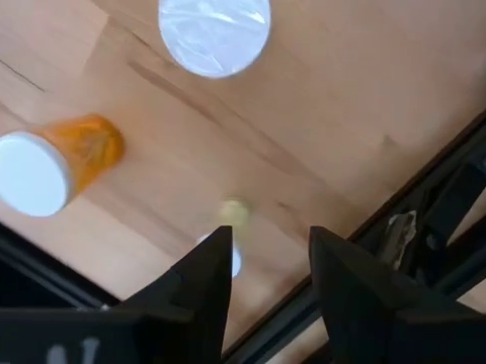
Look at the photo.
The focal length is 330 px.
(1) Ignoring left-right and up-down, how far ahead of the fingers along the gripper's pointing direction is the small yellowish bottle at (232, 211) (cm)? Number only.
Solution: 10.9
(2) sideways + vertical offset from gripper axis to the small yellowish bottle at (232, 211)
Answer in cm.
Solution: 1.9 to the left / 4.2 down
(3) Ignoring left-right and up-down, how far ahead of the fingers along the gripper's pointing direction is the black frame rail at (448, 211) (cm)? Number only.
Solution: 6.0
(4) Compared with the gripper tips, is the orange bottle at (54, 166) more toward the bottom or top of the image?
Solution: top
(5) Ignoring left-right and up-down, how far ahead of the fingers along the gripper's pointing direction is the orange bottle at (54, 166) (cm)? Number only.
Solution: 5.1
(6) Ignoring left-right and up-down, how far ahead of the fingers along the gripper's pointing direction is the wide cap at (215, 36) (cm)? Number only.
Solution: 4.2
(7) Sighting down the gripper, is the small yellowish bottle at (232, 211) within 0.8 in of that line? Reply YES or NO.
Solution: NO
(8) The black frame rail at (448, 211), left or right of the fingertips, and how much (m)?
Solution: 0.097 to the right
